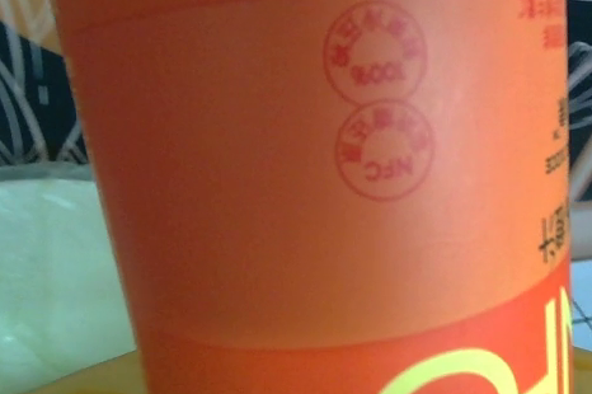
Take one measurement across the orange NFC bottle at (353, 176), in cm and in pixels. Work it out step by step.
Physical size ≈ 5.9 cm
Endpoints: (100, 181), (567, 173)
Apparent size = √((567 - 100)² + (181 - 173)²) = 467 px
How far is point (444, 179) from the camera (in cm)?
5.3
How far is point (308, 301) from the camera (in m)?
0.053
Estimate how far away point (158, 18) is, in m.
0.049
